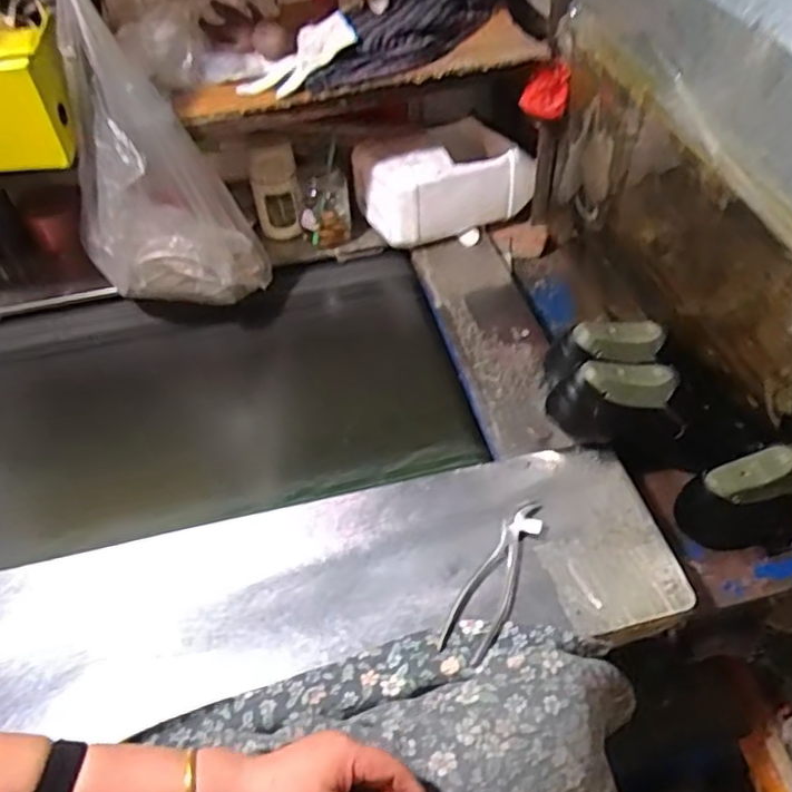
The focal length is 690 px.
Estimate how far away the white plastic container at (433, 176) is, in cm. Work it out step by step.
Edges: (357, 202), (534, 162)
Real size parallel to the image plane ≈ 30.0 cm
Size in the image = √((534 − 357)² + (202 − 162)²) = 181 px
Distance from the camera = focal length × real size ÷ size in the image = 690 × 30.0 ÷ 181 = 114.4 cm
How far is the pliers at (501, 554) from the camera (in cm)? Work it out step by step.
Edges: (543, 522), (471, 667)
Real size parallel to the image plane ≈ 16.4 cm
Size in the image = √((543 − 471)² + (667 − 522)²) = 162 px
Distance from the camera = focal length × real size ÷ size in the image = 690 × 16.4 ÷ 162 = 69.9 cm
